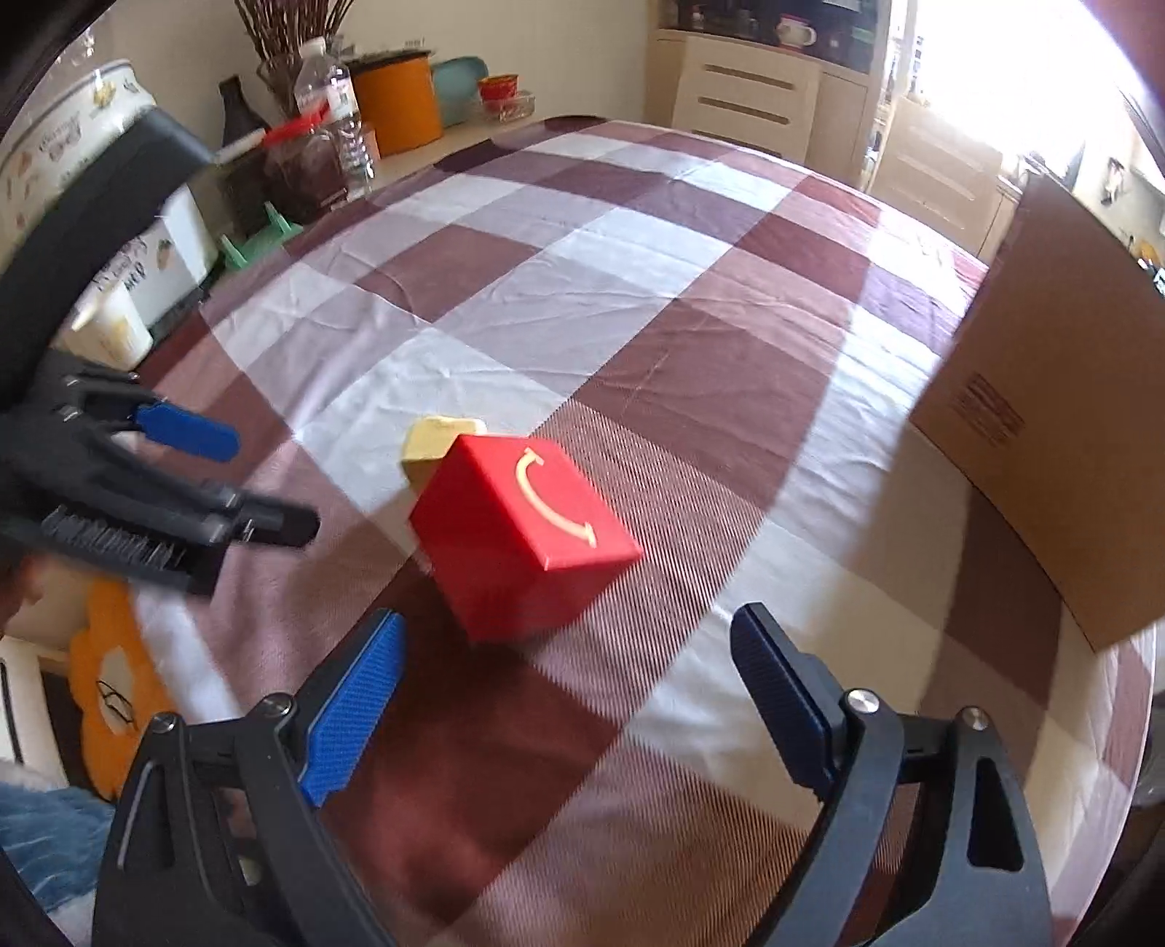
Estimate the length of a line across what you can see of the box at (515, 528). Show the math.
Actual size: about 5.6 cm
Edges: (440, 588), (582, 475)
Apparent size = sqrt((582 - 440)^2 + (588 - 475)^2) = 181 px
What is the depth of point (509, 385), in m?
0.21
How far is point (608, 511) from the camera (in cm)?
13.7
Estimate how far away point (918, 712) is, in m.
0.12
